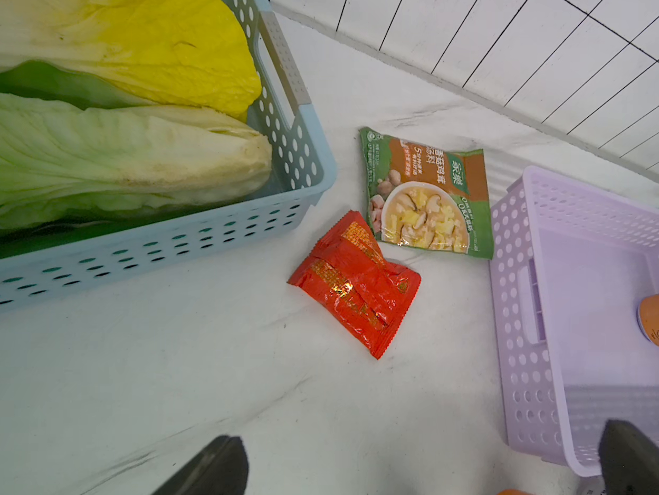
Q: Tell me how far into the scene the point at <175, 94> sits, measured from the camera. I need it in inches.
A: About 10.2 in from the camera.
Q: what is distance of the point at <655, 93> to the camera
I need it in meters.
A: 0.423 m or so.
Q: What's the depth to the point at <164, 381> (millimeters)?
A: Its depth is about 266 mm.
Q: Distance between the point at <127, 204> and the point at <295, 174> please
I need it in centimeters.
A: ~11.3 cm
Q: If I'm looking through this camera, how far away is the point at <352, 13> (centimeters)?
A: Roughly 41.3 cm.
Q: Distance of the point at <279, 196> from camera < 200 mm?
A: no
